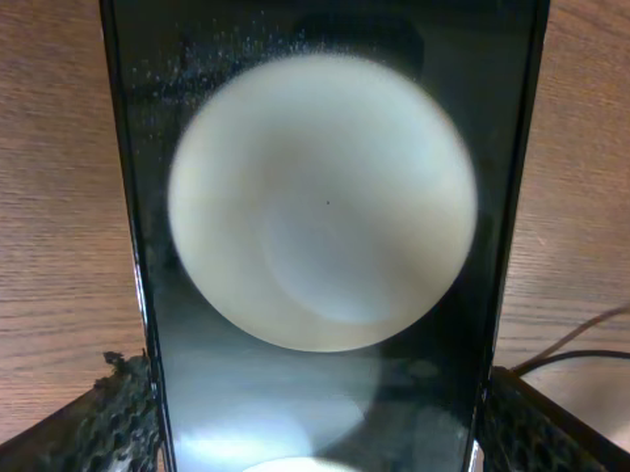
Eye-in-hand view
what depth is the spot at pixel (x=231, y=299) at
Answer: 8.1 centimeters
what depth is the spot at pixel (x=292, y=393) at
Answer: 8.7 centimeters
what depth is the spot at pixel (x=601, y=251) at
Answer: 23.0 centimeters
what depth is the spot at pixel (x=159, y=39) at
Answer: 6.7 centimeters
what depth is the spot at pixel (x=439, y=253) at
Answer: 7.7 centimeters
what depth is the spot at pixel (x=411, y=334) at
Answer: 8.3 centimeters
